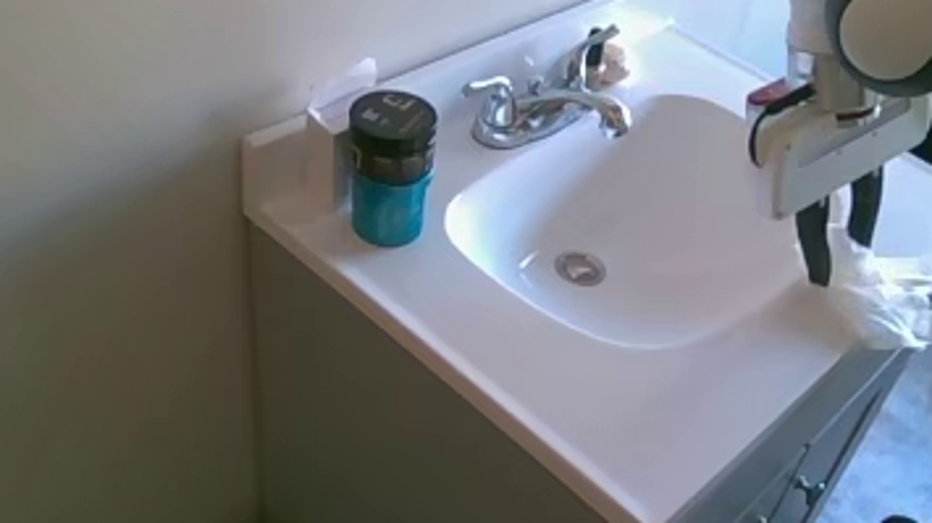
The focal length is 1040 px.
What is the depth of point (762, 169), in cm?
82.0
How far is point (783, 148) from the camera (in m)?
0.808
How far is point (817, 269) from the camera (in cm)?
91.0
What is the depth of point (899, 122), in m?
0.878
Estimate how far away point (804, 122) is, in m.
0.816
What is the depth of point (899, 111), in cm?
87.7
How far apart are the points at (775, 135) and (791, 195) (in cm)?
5.4
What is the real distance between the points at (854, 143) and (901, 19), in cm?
21.0
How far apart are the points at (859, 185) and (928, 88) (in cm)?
23.4
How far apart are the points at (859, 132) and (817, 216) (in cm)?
7.6
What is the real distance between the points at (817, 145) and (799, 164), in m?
0.023
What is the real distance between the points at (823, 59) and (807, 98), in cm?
3.6
